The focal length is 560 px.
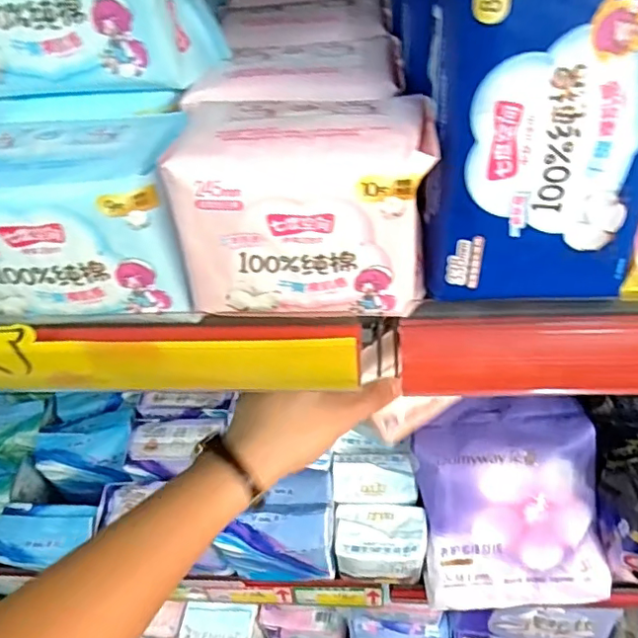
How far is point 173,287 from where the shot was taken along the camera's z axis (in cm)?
26.6

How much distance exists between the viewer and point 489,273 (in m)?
0.246

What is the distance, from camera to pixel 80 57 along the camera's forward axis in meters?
0.265

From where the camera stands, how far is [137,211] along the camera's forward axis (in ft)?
0.777

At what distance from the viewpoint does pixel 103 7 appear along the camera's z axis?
0.249 metres

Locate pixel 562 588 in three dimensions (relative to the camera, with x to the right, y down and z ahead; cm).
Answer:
(21.2, 23.4, 48.9)

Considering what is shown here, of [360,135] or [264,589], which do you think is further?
[264,589]

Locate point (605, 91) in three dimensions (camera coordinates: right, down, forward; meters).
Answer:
(0.103, -0.082, 0.203)

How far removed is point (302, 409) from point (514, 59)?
238 mm

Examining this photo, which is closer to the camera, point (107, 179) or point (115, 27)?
point (107, 179)

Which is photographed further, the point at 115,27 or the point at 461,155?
the point at 115,27

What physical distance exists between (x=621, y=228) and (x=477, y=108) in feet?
0.273

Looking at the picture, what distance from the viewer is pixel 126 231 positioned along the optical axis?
0.241 metres

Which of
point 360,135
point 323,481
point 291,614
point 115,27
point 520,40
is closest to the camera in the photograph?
point 520,40

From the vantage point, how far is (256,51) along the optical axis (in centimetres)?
29.7

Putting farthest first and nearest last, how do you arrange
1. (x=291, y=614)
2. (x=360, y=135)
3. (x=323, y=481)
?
(x=291, y=614) → (x=323, y=481) → (x=360, y=135)

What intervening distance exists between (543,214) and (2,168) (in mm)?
229

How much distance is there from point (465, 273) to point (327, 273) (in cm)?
6.1

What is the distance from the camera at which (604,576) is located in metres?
0.492

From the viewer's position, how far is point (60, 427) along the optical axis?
1.893ft

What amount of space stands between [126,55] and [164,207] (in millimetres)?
85

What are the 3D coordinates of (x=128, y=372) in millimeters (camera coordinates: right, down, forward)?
(-102, 29, 301)

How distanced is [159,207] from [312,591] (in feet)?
1.507
